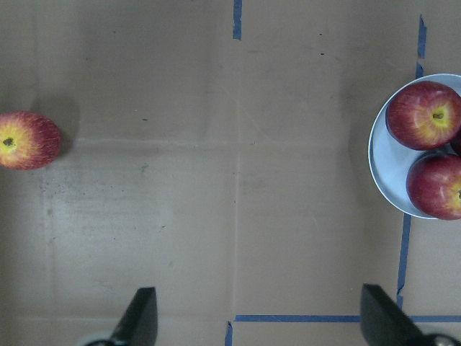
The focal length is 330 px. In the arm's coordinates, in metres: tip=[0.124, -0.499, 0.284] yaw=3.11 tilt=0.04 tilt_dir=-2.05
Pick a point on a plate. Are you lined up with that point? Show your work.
Plate: at (391, 160)
Where the gripper would land: (238, 204)
Error right in the picture ≈ 0.199 m
Error up in the picture ≈ 0.055 m
Picture right, in the arm's axes = (cos(yaw), sin(yaw)) = (cos(3.11), sin(3.11)) = (-1.000, 0.032)
Picture up, in the arm's axes = (-sin(yaw), cos(yaw)) = (-0.032, -1.000)
Move = error right × picture right + error up × picture up = 0.199 × (-1.000, 0.032) + 0.055 × (-0.032, -1.000) = (-0.201, -0.049) m
Target = tip + move = (0.124, -0.499) + (-0.201, -0.049) = (-0.077, -0.548) m
Length of the move = √((-0.201)² + (-0.049)²) = 0.207 m
Lined up (within 0.02 m)? 0.207 ≥ 0.02, so no
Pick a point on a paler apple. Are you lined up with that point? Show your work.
Paler apple: at (434, 176)
Where the gripper would land: (238, 204)
Error right in the picture ≈ 0.226 m
Error up in the picture ≈ 0.038 m
Picture right, in the arm's axes = (cos(yaw), sin(yaw)) = (cos(3.11), sin(3.11)) = (-1.000, 0.032)
Picture up, in the arm's axes = (-sin(yaw), cos(yaw)) = (-0.032, -1.000)
Move = error right × picture right + error up × picture up = 0.226 × (-1.000, 0.032) + 0.038 × (-0.032, -1.000) = (-0.227, -0.031) m
Target = tip + move = (0.124, -0.499) + (-0.227, -0.031) = (-0.103, -0.530) m
Length of the move = √((-0.227)² + (-0.031)²) = 0.229 m
Lined up (within 0.02 m)? 0.229 ≥ 0.02, so no
